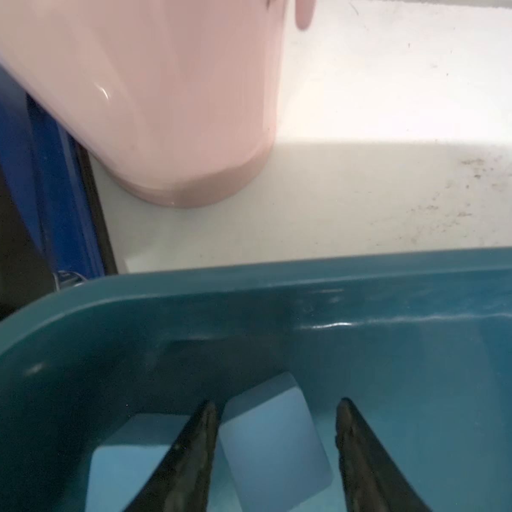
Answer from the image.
[request] Estimate how far the blue block @ (272, 452) sits to the left or right of the gripper tips.
[reply] left 2 millimeters
